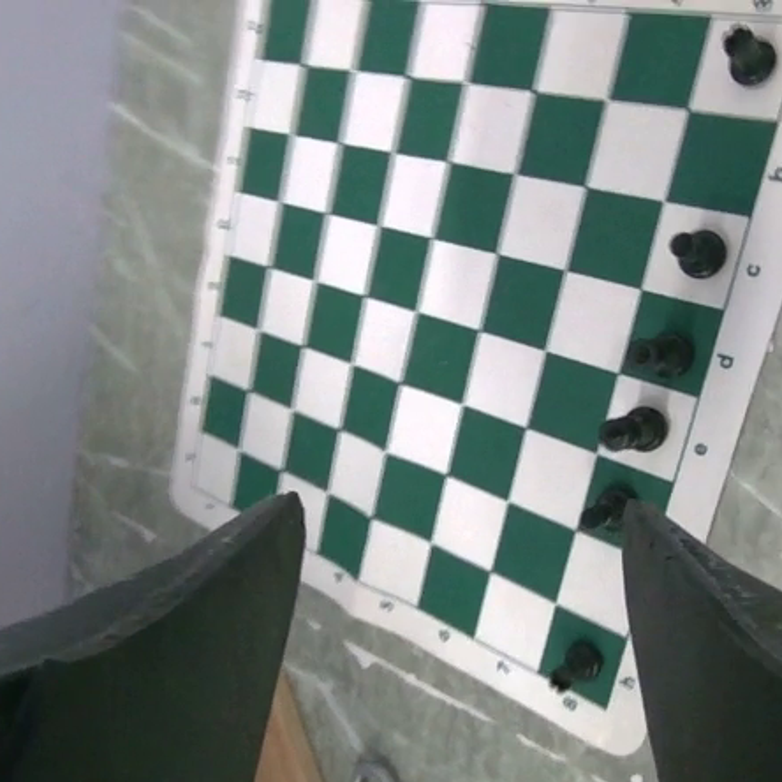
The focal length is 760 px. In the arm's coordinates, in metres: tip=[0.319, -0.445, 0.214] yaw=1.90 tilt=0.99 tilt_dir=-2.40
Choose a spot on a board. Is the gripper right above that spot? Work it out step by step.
Board: at (481, 150)
Going straight down, the gripper lands at: (719, 466)
Offset right in the image: about -0.112 m
Offset up in the image: about 0.146 m
Image right, in the arm's axes = (cos(yaw), sin(yaw)) = (cos(1.90), sin(1.90)) = (-0.323, 0.946)
Image up, in the arm's axes = (-sin(yaw), cos(yaw)) = (-0.946, -0.323)
Move = offset right * image right + offset up * image up = -0.112 * (-0.323, 0.946) + 0.146 * (-0.946, -0.323) = (-0.102, -0.153) m
Goal = tip + move = (0.319, -0.445) + (-0.102, -0.153) = (0.217, -0.598) m
Length of the move = sqrt((-0.102)^2 + (-0.153)^2) = 0.184 m
Lined up (within 0.02 m)? 0.184 >= 0.02, so no
